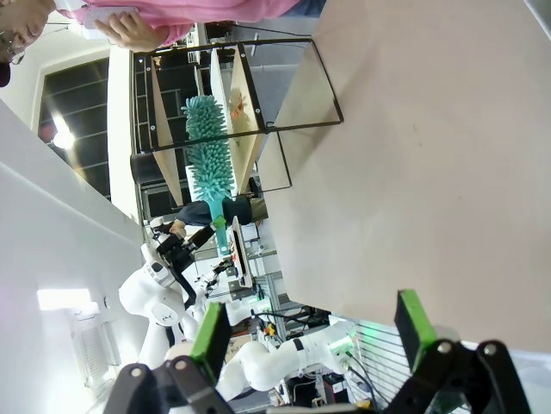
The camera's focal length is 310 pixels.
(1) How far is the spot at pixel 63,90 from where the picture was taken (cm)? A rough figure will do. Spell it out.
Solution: Four hundred fifty-four centimetres.
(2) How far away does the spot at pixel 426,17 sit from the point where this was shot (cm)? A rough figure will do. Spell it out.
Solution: Twenty-eight centimetres.
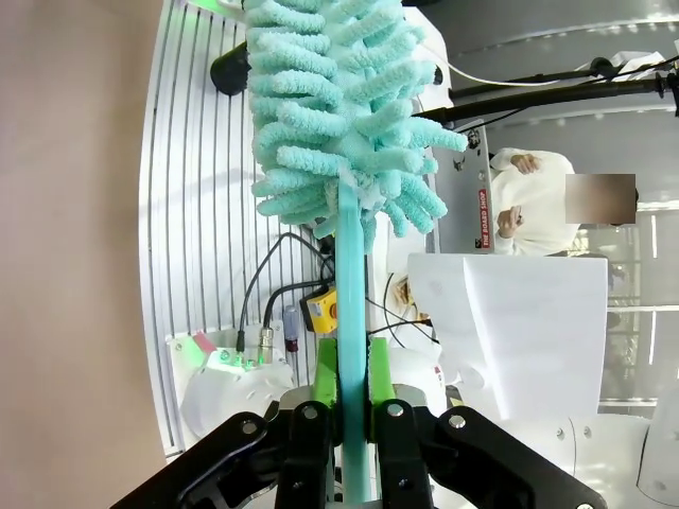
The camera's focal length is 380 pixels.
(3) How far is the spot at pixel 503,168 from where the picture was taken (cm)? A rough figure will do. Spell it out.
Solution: One hundred sixty-six centimetres.
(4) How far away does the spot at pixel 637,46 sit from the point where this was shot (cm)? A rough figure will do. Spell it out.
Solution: One hundred sixty-seven centimetres.
